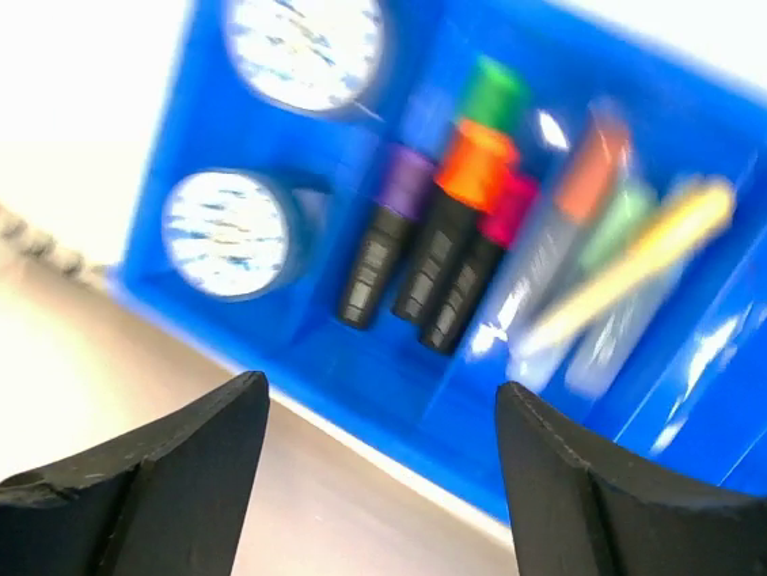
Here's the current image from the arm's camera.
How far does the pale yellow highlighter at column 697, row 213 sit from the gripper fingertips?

0.171 m.

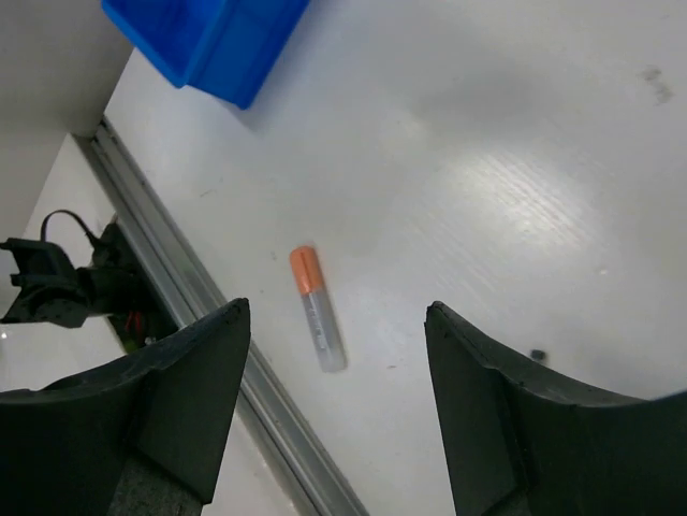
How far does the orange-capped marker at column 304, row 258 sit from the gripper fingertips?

0.248 m.

